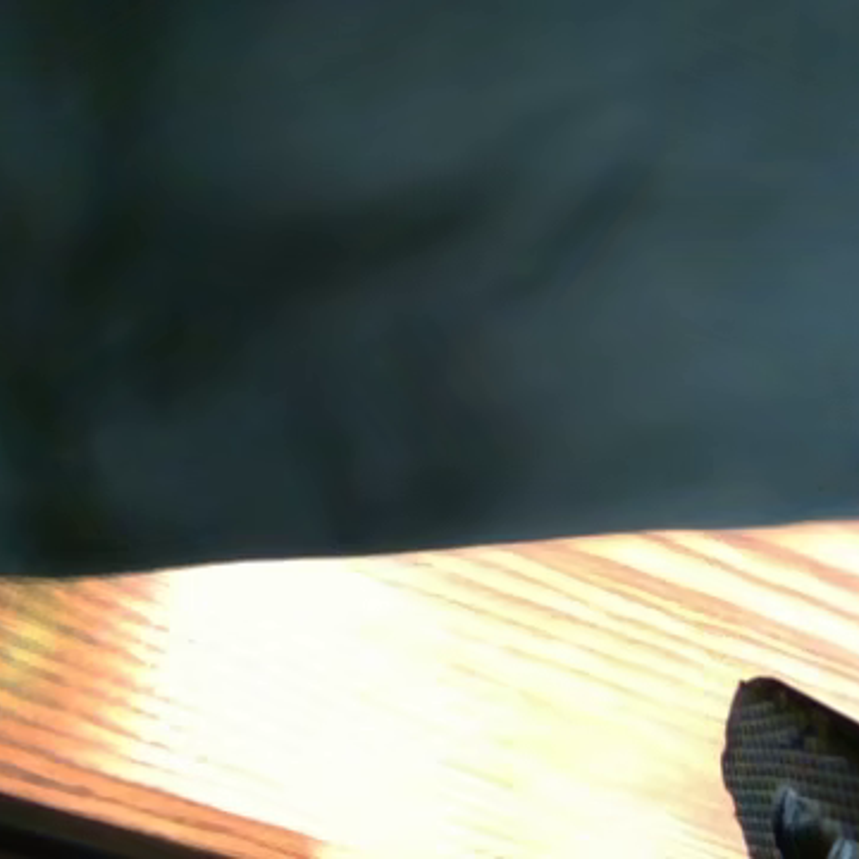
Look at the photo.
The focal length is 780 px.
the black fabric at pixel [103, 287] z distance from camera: 4.5 in.
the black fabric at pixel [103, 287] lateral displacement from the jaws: Left 1.5 in.
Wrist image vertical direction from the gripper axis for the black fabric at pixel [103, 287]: Up.
